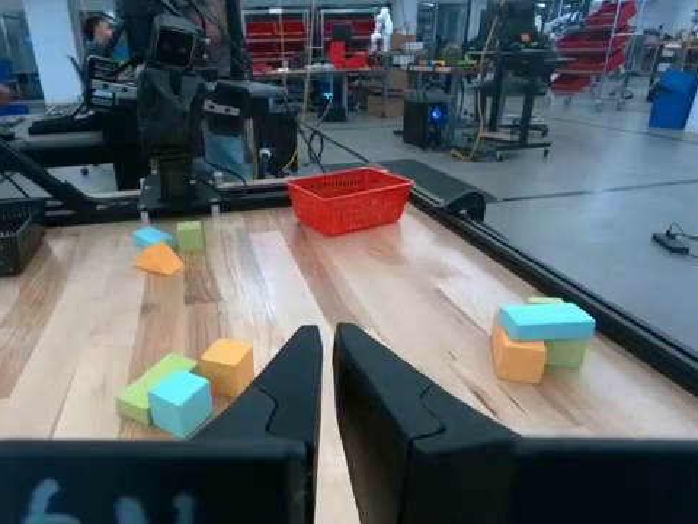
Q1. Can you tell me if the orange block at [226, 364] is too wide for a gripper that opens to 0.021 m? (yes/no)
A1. yes

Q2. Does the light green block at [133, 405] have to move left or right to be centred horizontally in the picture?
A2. right

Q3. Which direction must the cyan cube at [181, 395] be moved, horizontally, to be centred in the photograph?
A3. right

